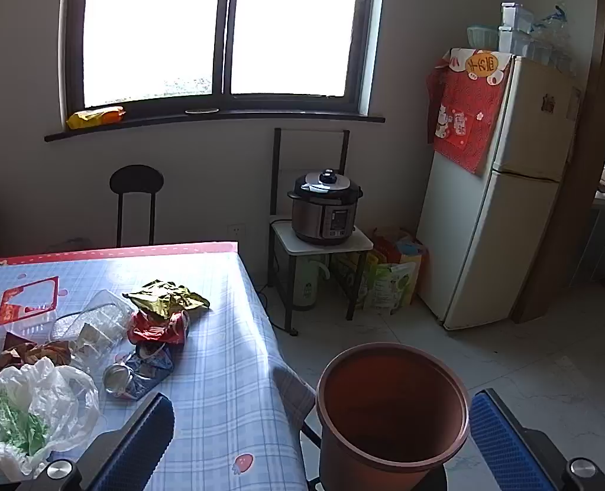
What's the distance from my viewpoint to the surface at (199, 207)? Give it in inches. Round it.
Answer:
Roughly 67 in from the viewpoint.
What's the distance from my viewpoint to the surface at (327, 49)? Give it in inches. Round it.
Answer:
Roughly 66 in from the viewpoint.
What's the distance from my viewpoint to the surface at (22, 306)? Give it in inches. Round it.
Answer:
Roughly 22 in from the viewpoint.
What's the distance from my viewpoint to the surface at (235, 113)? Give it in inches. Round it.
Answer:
Roughly 60 in from the viewpoint.
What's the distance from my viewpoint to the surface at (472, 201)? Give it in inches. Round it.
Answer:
Roughly 60 in from the viewpoint.
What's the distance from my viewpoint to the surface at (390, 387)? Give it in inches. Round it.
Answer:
Roughly 26 in from the viewpoint.
